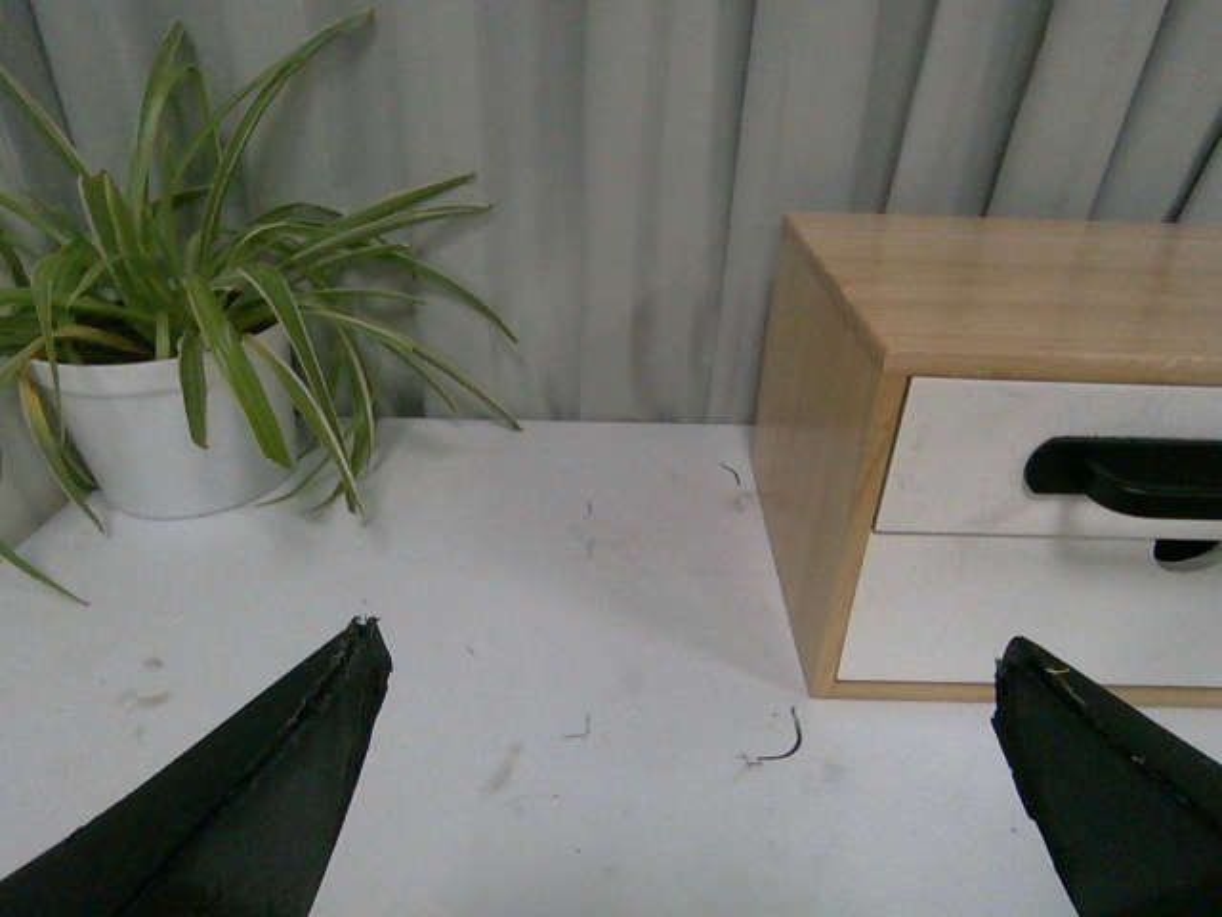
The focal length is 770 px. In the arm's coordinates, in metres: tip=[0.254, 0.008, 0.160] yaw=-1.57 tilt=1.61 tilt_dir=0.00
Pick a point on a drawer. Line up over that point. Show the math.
Drawer: at (963, 447)
Going straight down, the gripper lands: below the image
Error right in the image ≈ 0.151 m
Error up in the image ≈ 0.222 m
Image right, in the arm's axes = (cos(yaw), sin(yaw)) = (cos(-1.57), sin(-1.57)) = (0.001, -1.000)
Image up, in the arm's axes = (-sin(yaw), cos(yaw)) = (1.000, 0.001)
Move = error right × image right + error up × image up = 0.151 × (0.001, -1.000) + 0.222 × (1.000, 0.001) = (0.222, -0.151) m
Target = tip + move = (0.254, 0.008) + (0.222, -0.151) = (0.476, -0.143) m
Distance to move = √(0.222² + (-0.151)²) = 0.268 m
Already lined up (within 0.02 m)? 0.268 ≥ 0.02, so no
